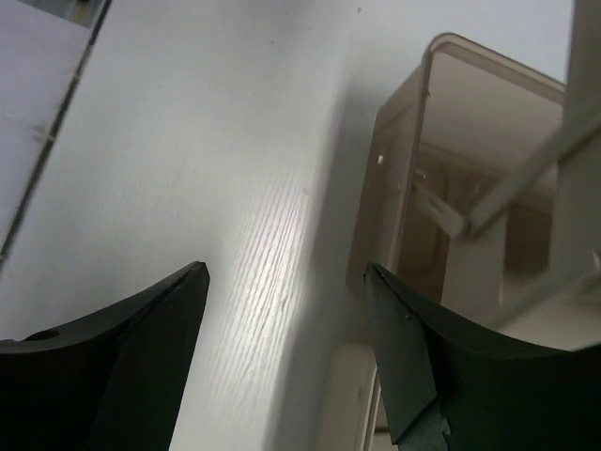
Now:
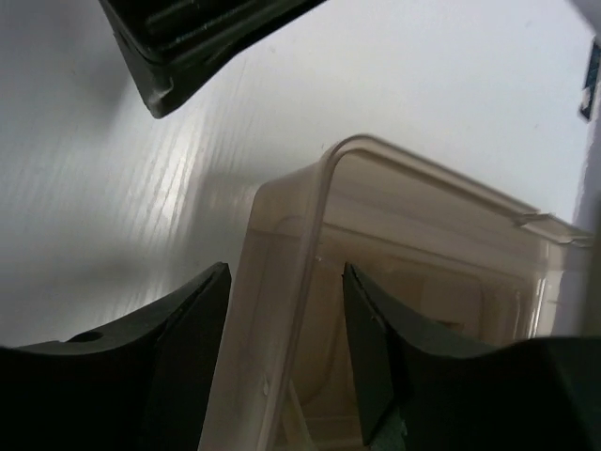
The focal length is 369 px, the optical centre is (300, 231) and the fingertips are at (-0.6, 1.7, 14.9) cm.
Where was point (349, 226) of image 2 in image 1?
[446, 150]
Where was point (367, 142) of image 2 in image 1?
[450, 37]
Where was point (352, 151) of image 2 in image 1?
[441, 47]
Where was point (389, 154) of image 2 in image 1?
[466, 45]
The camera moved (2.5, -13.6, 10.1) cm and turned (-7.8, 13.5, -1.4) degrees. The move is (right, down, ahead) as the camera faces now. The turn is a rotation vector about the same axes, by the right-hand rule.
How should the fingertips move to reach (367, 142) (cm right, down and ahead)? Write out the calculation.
In image 1: (450, 37)
Lens distortion: small
Without the rotation = (450, 37) rotated by (7.8, -13.5, 1.4) degrees = (369, -13)
Disparity in y = -13 − 142 = -155 px
Pixels from centre = -13 − 231 = -244 px
Depth = (focal length × move down − pixels from centre × move ahead) / disparity = (369 × (-13.6) − (-244) × 10.1) / (-155) = (-5018.4 − (-2464.4)) / (-155) = -2554 / (-155) = 16.5 cm
Right of the camera = (x − centre x) × depth / focal length = (367 − 300) × 16.5 / 369 = 3.0 cm
Down from the camera = (y − centre y) × depth / focal length = (142 − 231) × 16.5 / 369 = -4.0 cm
From the fingertips = (right, down, depth) − fingertips = (3.0, -4.0, 16.5) − (-0.6, 1.7, 14.9) = (3.6, -5.7, 1.6) cm
If I closed now, would that point be between the fingertips? no
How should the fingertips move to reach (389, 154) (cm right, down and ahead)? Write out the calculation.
In image 1: (466, 45)
Lens distortion: small
Without the rotation = (466, 45) rotated by (7.8, -13.5, 1.4) degrees = (383, -2)
Disparity in y = -2 − 154 = -156 px
Pixels from centre = -2 − 231 = -233 px
Depth = (focal length × move down − pixels from centre × move ahead) / disparity = (369 × (-13.6) − (-233) × 10.1) / (-156) = (-5018.4 − (-2353.3)) / (-156) = -2665.1 / (-156) = 17.1 cm
Right of the camera = (x − centre x) × depth / focal length = (389 − 300) × 17.1 / 369 = 4.1 cm
Down from the camera = (y − centre y) × depth / focal length = (154 − 231) × 17.1 / 369 = -3.6 cm
From the fingertips = (right, down, depth) − fingertips = (4.1, -3.6, 17.1) − (-0.6, 1.7, 14.9) = (4.7, -5.3, 2.2) cm
If I closed now, would that point be between the fingertips? no
